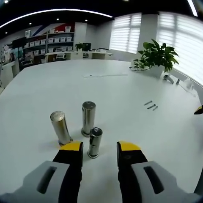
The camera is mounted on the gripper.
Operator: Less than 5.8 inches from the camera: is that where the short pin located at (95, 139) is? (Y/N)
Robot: Y
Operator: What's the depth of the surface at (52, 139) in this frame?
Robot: about 5.3 inches
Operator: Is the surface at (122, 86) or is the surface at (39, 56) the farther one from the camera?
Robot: the surface at (39, 56)
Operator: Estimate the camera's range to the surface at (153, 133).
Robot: about 6.9 inches
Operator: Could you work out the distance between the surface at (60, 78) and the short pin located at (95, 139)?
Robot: about 14.6 inches
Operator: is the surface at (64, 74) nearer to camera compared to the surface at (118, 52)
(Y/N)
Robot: Y
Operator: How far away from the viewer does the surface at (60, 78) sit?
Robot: about 14.8 inches
